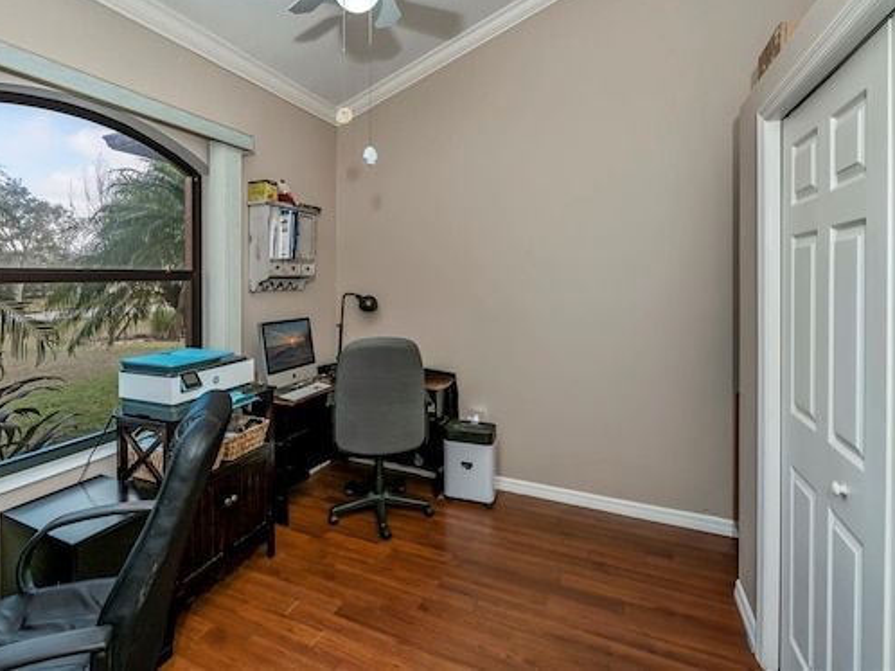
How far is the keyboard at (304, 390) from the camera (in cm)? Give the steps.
Endpoints: (279, 399), (330, 381)
Real size ≈ 33.4 cm
Apparent size = √((330 - 279)² + (399 - 381)²) = 54 px
Focal length ≈ 480 px
Distance from the camera = focal length × real size / apparent size = 480 × 33.4 / 54 = 296.9 cm
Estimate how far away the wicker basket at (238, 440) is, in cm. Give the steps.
Endpoints: (214, 468), (269, 420)
Real size ≈ 34.6 cm
Apparent size = √((269 - 214)² + (468 - 420)²) = 73 px
Distance from the camera = focal length × real size / apparent size = 480 × 34.6 / 73 = 227.5 cm
